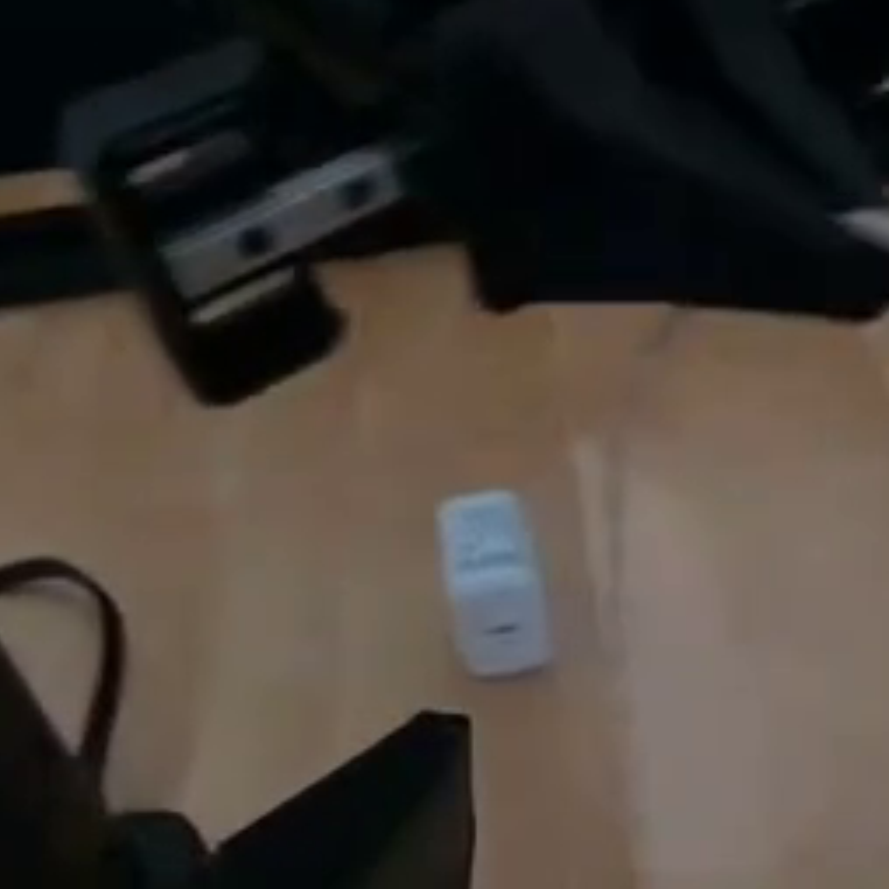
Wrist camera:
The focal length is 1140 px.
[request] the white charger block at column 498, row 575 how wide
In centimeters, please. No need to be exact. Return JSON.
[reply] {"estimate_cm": 3}
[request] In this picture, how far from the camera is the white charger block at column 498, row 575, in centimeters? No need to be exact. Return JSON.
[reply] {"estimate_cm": 34}
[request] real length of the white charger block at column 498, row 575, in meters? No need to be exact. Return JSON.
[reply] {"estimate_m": 0.06}
